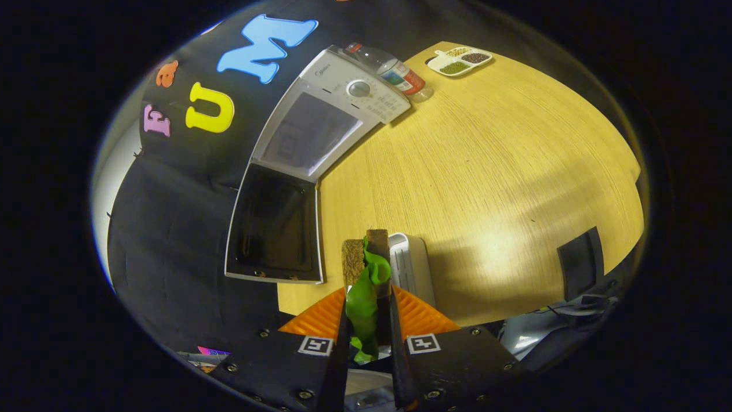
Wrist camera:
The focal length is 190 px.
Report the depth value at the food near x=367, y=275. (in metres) 0.110 metres
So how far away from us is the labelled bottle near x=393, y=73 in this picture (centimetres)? 27.8 centimetres
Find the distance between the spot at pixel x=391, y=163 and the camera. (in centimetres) 36.8 centimetres
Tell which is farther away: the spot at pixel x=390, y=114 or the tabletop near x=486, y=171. the spot at pixel x=390, y=114
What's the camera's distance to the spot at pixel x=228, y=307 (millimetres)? 708 millimetres
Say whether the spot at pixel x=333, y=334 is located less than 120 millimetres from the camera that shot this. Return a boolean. true
